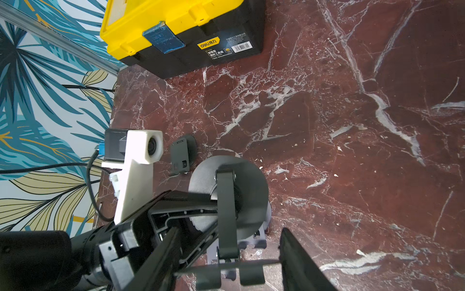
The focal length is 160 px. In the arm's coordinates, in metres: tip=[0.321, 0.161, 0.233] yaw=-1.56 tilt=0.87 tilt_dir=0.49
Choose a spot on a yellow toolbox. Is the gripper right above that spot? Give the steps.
Yellow toolbox: pixel (175, 33)
Spot straight below the gripper: (289, 209)
Error right in the picture ~ -0.155 m
Error up in the picture ~ 0.293 m
Picture right, in the arm's axes = (cos(yaw), sin(yaw)) = (cos(-1.56), sin(-1.56)) = (0.011, -1.000)
Picture up, in the arm's axes = (-sin(yaw), cos(yaw)) = (1.000, 0.011)
Move = error right * picture right + error up * picture up = -0.155 * (0.011, -1.000) + 0.293 * (1.000, 0.011) = (0.291, 0.158) m
Target = tip + move = (0.321, 0.161) + (0.291, 0.158) = (0.612, 0.319) m
Length of the move = sqrt(0.291**2 + 0.158**2) = 0.331 m
Lined up (within 0.02 m)? 0.331 >= 0.02, so no
